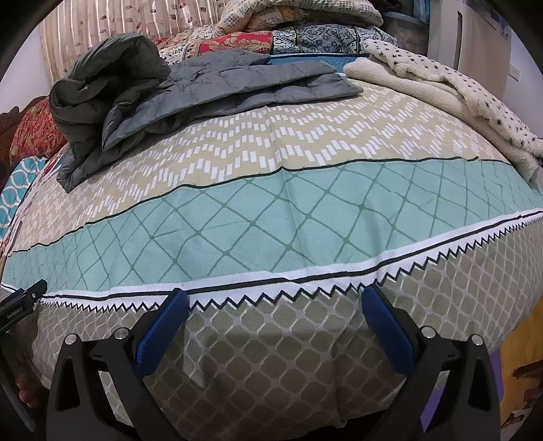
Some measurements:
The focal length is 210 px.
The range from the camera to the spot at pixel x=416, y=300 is 8.7 cm.
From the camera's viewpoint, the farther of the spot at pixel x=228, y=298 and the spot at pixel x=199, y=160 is the spot at pixel x=199, y=160.
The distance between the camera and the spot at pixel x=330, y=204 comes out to 13.0 cm.
